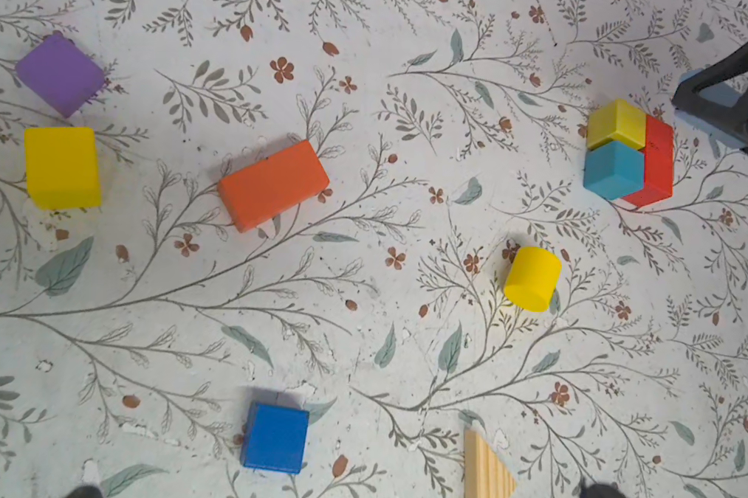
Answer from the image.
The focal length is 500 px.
**If the yellow cube seen at 63,172 and the yellow cylinder seen at 535,270 swapped places, which one would move leftward in the picture, the yellow cylinder seen at 535,270 or the yellow cube seen at 63,172?**
the yellow cylinder

**Sweeping the blue cube seen at 275,443 away from the purple block seen at 58,71 means moving it which way in the image, left or right?**
right

**Which side of the frame, left or right, holds the purple block seen at 58,71?**
left

**Measuring horizontal pixel position from the image's left edge, is the yellow cylinder seen at 535,270 farther from that edge than the blue cube seen at 275,443?**
yes

